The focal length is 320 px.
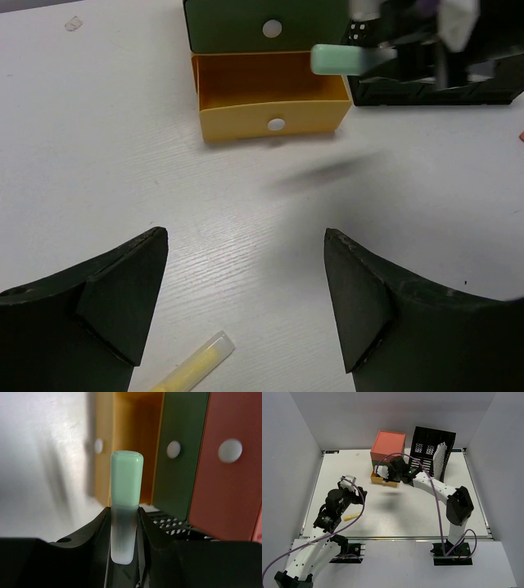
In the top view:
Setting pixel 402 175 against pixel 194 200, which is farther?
pixel 402 175

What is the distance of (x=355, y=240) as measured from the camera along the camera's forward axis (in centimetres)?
38.6

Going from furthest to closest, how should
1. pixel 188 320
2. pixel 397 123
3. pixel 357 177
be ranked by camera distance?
pixel 397 123 → pixel 357 177 → pixel 188 320

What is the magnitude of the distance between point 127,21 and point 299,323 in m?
0.51

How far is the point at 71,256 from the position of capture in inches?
13.92

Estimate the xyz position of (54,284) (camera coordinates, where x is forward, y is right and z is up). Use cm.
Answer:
(8.1, -5.1, -2.2)

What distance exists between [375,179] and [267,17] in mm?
237

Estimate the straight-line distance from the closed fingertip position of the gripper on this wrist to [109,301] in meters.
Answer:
0.07

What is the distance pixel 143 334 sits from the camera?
11.8 cm

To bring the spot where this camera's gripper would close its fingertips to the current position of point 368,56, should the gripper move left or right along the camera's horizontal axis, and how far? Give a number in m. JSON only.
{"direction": "right", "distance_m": 0.100}

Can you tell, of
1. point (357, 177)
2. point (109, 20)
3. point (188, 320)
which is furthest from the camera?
point (109, 20)

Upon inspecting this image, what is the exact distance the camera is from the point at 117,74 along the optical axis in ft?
1.50

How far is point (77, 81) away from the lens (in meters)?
0.45

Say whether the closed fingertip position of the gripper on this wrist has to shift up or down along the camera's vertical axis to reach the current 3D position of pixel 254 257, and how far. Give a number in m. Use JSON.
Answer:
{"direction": "down", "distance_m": 0.050}

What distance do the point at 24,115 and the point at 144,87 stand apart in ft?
0.52

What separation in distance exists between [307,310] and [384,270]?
0.910 ft

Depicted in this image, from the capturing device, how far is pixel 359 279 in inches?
3.79

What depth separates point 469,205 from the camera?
0.42 metres

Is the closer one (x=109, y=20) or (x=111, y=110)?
(x=111, y=110)

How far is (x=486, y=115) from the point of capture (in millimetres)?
478

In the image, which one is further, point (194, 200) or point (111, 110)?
point (111, 110)

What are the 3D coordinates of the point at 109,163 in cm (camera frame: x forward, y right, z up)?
(40.3, -18.4, 4.6)

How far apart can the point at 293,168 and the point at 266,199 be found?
0.06m

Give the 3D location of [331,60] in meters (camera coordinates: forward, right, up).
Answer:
(0.261, 0.062, 0.113)

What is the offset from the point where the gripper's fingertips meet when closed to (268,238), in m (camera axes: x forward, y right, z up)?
(0.229, 0.020, -0.030)

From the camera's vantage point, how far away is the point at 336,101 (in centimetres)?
38.3

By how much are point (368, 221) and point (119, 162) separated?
0.32 meters
